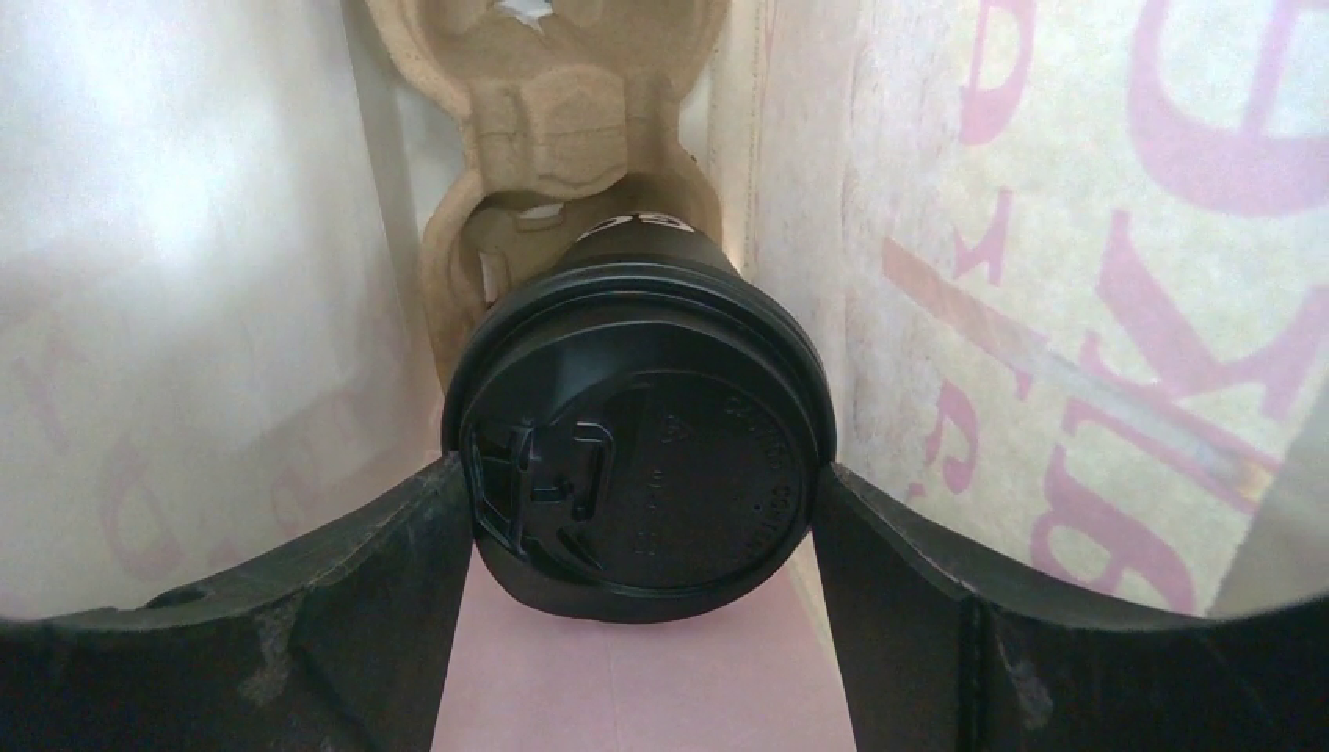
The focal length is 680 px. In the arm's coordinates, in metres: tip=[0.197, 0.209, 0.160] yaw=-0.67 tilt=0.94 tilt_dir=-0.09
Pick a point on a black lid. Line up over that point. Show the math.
Black lid: pixel (638, 430)
Spot straight below the gripper: (642, 466)
Gap right in the picture: about -0.009 m
Gap up in the picture: about 0.015 m
Picture right, in the arm's axes = (cos(yaw), sin(yaw)) = (cos(-0.67), sin(-0.67)) = (0.784, -0.621)
Picture up, in the arm's axes = (-sin(yaw), cos(yaw)) = (0.621, 0.784)
Move = gap right * picture right + gap up * picture up = -0.009 * (0.784, -0.621) + 0.015 * (0.621, 0.784) = (0.002, 0.017) m
Target = tip + move = (0.197, 0.209) + (0.002, 0.017) = (0.199, 0.226) m
Length of the move = sqrt(0.002^2 + 0.017^2) = 0.017 m
Lined up already (within 0.02 m)? 0.017 < 0.02, so yes
